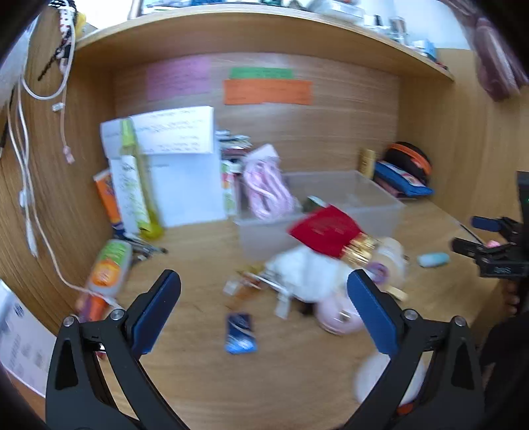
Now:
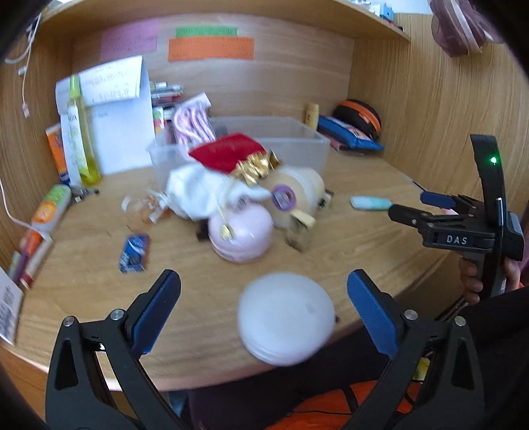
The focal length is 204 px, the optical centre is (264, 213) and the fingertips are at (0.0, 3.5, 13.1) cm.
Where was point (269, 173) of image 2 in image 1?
[371, 256]
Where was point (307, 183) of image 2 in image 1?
[397, 259]
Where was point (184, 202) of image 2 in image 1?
[301, 290]
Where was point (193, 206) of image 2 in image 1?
[307, 293]
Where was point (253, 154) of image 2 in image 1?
[357, 238]
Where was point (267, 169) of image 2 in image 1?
[370, 253]
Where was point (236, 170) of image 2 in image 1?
[345, 255]
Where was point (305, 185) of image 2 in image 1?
[397, 262]
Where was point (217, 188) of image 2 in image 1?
[328, 274]
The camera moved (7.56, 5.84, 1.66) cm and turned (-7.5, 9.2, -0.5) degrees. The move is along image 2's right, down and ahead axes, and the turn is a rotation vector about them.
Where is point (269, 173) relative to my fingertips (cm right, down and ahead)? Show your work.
Same point in image 1: (371, 256)
Lens distortion: too large to triangulate
Depth by eye ≈ 20.3 cm
Right of the camera = (x − centre x) × depth / focal length = (269 − 264) × 20.3 / 204 = 0.5 cm
Down from the camera = (y − centre y) × depth / focal length = (173 − 213) × 20.3 / 204 = -4.0 cm
From the fingertips = (right, down, depth) − fingertips = (0.5, -4.0, 20.3) − (0.0, 3.5, 13.1) = (0.5, -7.5, 7.2) cm
Is that point where the fingertips would close? no
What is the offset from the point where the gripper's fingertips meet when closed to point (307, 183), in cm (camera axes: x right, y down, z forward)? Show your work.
Same point in image 1: (397, 259)
Lens distortion: too large to triangulate
Depth by eye ≈ 19.3 cm
Right of the camera ≈ 4.2 cm
Down from the camera ≈ -3.0 cm
From the fingertips = (right, down, depth) − fingertips = (4.2, -3.0, 19.3) − (0.0, 3.5, 13.1) = (4.2, -6.5, 6.2) cm
Is that point where the fingertips would close? no
